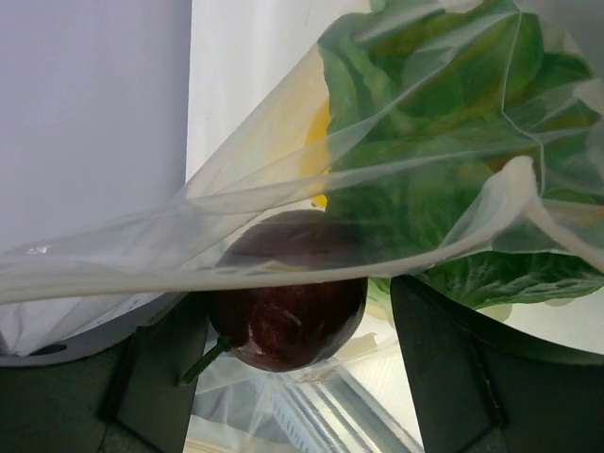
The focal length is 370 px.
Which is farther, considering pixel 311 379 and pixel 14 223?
pixel 14 223

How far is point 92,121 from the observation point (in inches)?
24.35

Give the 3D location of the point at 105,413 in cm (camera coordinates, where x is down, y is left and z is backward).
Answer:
(3.4, 3.8, -6.9)

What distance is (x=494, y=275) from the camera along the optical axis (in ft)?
0.449

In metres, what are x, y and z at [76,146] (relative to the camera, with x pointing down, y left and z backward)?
(-0.142, 0.388, -0.620)

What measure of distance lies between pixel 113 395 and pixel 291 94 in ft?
1.164

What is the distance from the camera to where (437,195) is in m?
0.130

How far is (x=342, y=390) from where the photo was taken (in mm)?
378

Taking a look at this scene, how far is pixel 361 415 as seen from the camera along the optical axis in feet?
1.165

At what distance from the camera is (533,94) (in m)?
0.147

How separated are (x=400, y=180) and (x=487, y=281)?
0.050 meters

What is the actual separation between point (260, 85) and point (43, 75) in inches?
14.41

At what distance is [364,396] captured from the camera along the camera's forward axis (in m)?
0.350

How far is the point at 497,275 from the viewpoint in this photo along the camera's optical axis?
13.7 cm

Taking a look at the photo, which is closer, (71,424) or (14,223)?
(71,424)

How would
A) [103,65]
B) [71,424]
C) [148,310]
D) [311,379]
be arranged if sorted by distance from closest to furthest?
1. [71,424]
2. [148,310]
3. [311,379]
4. [103,65]

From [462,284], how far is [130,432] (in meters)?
0.117
